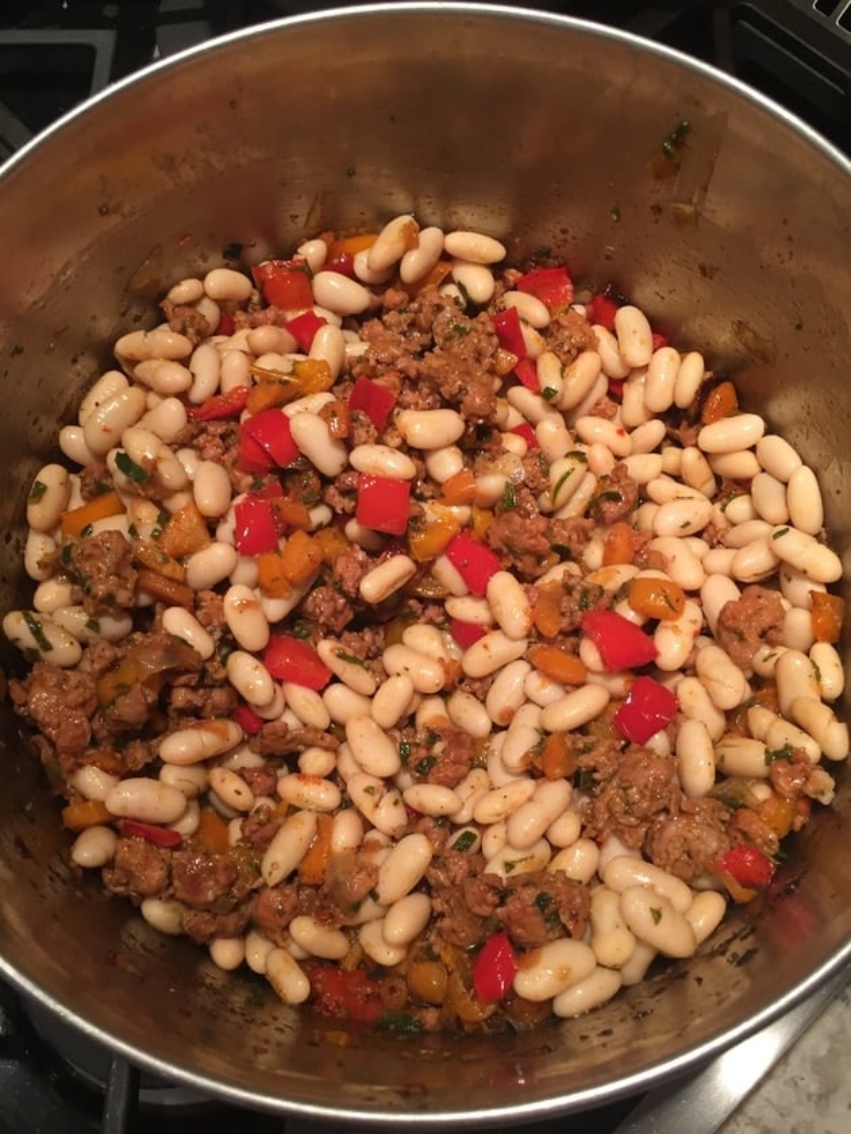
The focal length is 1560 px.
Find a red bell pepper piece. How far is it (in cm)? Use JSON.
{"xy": [345, 992], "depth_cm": 31.5}
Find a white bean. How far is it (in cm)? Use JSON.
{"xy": [200, 741], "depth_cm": 31.9}
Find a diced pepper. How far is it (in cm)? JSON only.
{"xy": [619, 640], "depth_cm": 32.4}
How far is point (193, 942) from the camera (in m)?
0.321
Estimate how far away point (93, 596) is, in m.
0.319
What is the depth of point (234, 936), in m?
0.317
